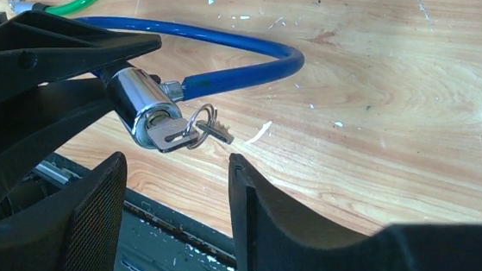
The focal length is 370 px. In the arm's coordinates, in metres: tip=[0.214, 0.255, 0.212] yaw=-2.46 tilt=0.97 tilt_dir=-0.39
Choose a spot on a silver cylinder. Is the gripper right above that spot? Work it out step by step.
Silver cylinder: at (144, 106)
Going straight down, the gripper lands at: (320, 127)
Offset right in the image ≈ -0.020 m
Offset up in the image ≈ 0.023 m
Image right, in the arm's axes = (cos(yaw), sin(yaw)) = (cos(-2.46), sin(-2.46)) = (-0.777, -0.630)
Image up, in the arm's axes = (-sin(yaw), cos(yaw)) = (0.630, -0.777)
Move = offset right × image right + offset up × image up = -0.020 × (-0.777, -0.630) + 0.023 × (0.630, -0.777) = (0.030, -0.005) m
Target = tip + move = (0.214, 0.255) + (0.030, -0.005) = (0.244, 0.250) m
Length of the move = √(0.030² + (-0.005)²) = 0.030 m
Lined up (within 0.02 m)? 0.030 ≥ 0.02, so no
